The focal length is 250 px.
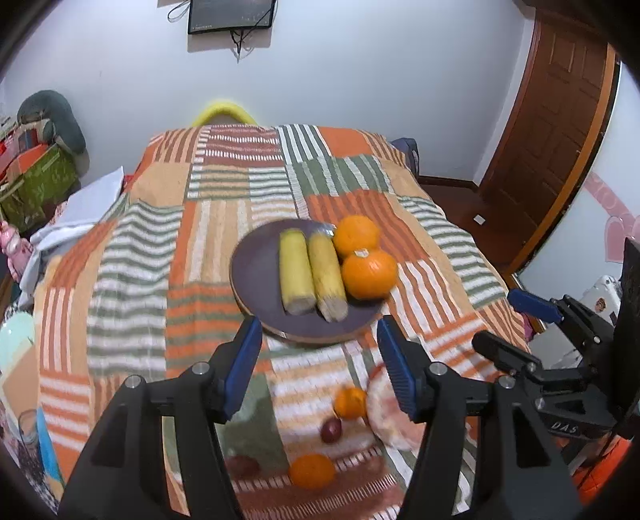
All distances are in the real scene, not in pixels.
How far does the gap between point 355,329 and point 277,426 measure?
0.128m

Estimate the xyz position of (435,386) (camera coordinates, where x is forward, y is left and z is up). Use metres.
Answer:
(0.066, -0.038, -0.042)

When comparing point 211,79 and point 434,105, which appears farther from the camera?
point 434,105

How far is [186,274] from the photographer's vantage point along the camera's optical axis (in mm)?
270

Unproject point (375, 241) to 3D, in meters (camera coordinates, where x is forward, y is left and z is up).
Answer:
(0.309, -0.070, 0.022)

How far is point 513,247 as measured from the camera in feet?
4.778

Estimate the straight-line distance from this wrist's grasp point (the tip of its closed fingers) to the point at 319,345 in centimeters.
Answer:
13.2

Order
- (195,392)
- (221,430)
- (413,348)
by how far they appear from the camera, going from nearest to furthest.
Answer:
(195,392) < (413,348) < (221,430)

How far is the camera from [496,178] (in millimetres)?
1641

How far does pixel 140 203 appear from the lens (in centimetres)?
32.1

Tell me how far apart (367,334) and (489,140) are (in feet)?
7.346

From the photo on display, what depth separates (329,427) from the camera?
178mm

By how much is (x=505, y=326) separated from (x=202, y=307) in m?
0.429

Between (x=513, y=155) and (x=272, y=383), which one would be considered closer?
(x=272, y=383)

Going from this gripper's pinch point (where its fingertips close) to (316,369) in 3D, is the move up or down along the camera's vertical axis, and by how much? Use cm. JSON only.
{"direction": "down", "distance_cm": 7.7}

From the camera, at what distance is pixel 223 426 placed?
17.0 cm

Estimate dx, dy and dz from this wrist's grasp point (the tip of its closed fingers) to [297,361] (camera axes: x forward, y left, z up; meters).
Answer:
(0.103, 0.024, -0.069)

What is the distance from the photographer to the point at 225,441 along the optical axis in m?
0.160

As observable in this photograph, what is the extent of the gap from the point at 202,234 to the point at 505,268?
168.2 cm

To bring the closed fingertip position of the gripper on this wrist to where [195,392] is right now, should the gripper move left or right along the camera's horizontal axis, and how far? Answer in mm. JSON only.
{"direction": "left", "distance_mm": 39}

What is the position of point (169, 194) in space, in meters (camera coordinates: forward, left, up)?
(0.371, 0.272, 0.114)

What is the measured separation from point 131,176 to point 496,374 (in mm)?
1007

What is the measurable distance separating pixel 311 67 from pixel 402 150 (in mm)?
708

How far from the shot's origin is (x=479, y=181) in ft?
6.088

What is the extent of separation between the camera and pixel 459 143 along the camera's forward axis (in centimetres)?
157.1

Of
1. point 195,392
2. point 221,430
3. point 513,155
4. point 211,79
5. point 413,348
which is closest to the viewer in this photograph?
point 195,392

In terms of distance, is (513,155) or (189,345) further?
(513,155)
